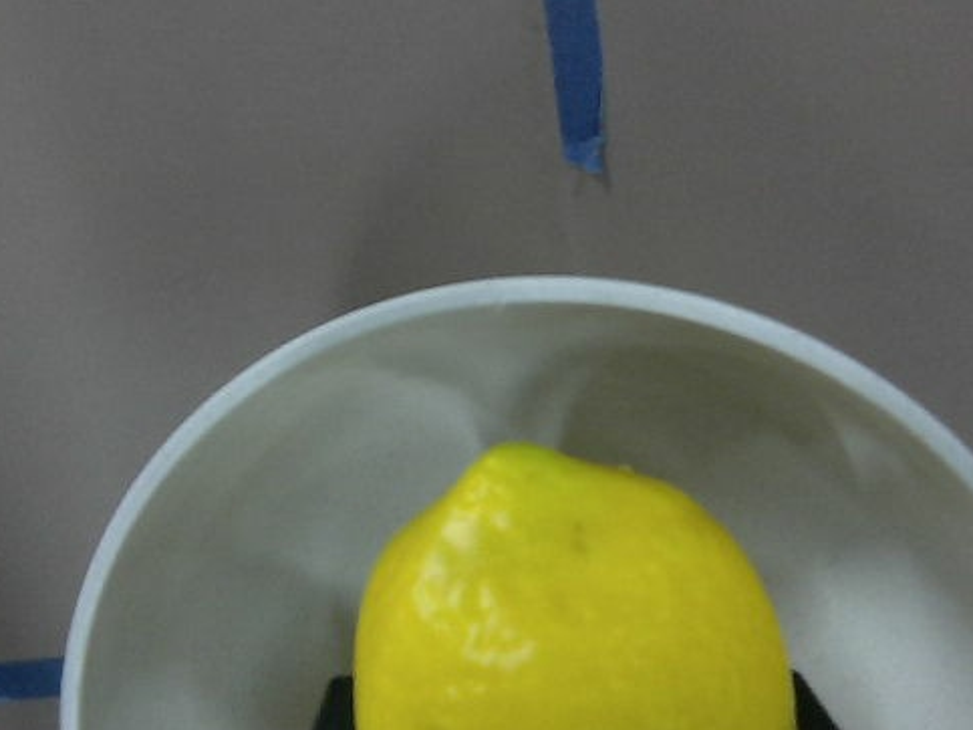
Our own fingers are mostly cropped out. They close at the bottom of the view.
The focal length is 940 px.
| the bowl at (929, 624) lateral side relative to the gripper | right |
| claw tip to the lemon distance (m) | 0.050 |
